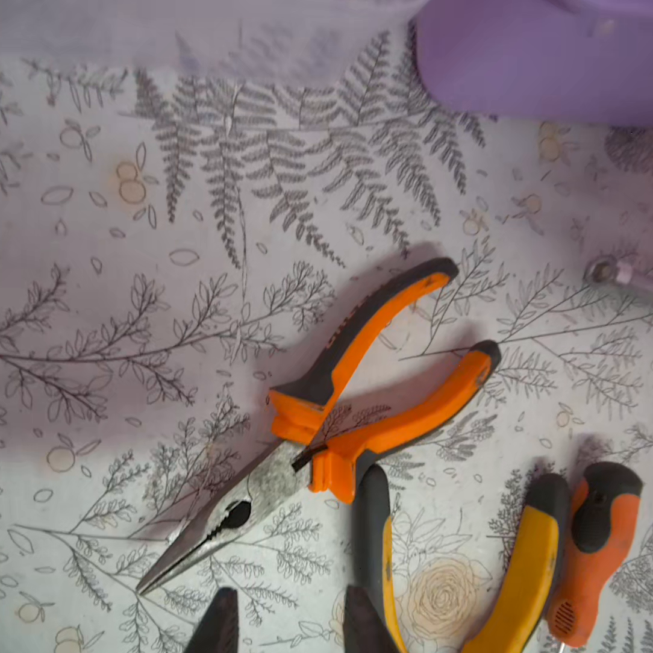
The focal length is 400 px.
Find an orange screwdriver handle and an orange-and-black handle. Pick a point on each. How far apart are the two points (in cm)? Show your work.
Orange screwdriver handle: at (605, 502), depth ≈ 18.5 cm
Orange-and-black handle: at (304, 399), depth ≈ 14.3 cm
Offset in the image plane ≈ 14.7 cm
Depth offset = 18.5 - 14.3 = 4.2 cm
Total distance = √(offset in the image plane² + depth offset²) = √(14.7² + 4.2²) = 15.3 cm
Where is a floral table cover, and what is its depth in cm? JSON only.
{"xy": [43, 261], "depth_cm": 14.0}
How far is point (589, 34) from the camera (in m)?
0.12
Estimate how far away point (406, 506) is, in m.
0.18
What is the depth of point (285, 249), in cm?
16.0
